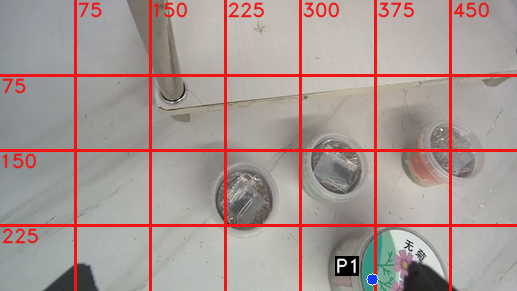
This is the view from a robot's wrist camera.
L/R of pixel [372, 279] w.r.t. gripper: right
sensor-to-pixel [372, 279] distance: 0.277 metres
